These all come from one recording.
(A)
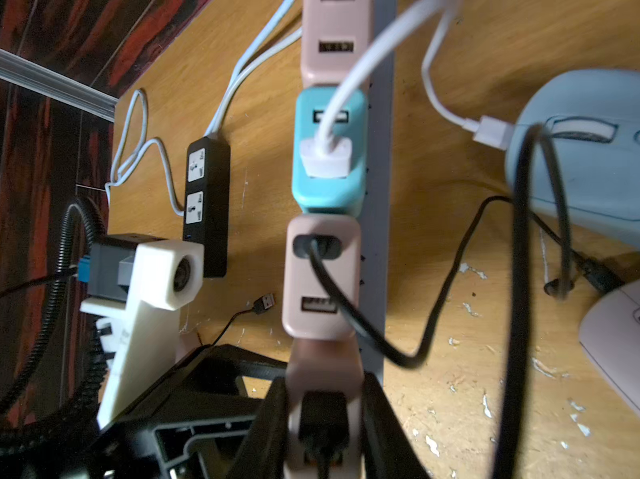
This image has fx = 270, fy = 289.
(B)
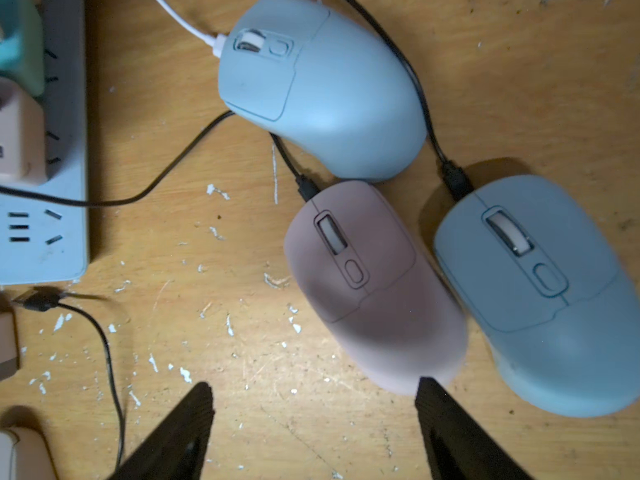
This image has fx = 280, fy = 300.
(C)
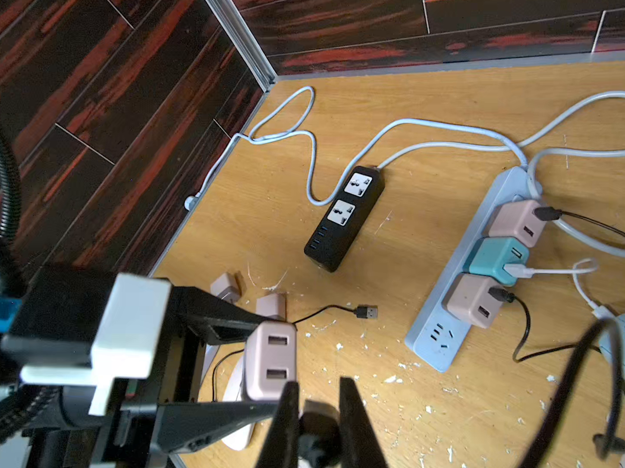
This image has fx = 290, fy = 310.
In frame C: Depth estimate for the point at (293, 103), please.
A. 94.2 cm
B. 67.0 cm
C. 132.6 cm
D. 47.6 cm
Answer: B. 67.0 cm
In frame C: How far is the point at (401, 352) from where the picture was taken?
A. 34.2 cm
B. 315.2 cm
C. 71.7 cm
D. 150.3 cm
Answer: A. 34.2 cm
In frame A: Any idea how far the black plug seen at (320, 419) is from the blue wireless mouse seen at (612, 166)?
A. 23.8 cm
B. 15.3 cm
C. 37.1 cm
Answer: B. 15.3 cm
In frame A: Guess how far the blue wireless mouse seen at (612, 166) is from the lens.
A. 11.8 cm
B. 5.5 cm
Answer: A. 11.8 cm
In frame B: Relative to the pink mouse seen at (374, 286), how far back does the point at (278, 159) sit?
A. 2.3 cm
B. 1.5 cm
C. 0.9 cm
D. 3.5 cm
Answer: D. 3.5 cm
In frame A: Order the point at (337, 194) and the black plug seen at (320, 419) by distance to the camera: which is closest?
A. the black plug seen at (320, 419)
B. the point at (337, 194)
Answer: A. the black plug seen at (320, 419)
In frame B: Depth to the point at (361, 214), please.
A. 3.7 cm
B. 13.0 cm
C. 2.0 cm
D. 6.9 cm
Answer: B. 13.0 cm
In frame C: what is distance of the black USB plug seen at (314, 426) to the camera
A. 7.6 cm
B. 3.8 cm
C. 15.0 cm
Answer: A. 7.6 cm
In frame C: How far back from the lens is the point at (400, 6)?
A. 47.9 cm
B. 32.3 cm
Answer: A. 47.9 cm
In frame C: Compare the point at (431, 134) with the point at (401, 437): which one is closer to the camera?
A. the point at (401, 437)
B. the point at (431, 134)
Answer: A. the point at (401, 437)
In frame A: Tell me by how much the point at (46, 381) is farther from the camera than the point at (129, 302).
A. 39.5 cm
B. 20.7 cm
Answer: A. 39.5 cm
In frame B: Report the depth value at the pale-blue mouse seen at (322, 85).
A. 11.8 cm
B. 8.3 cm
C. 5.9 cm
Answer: A. 11.8 cm
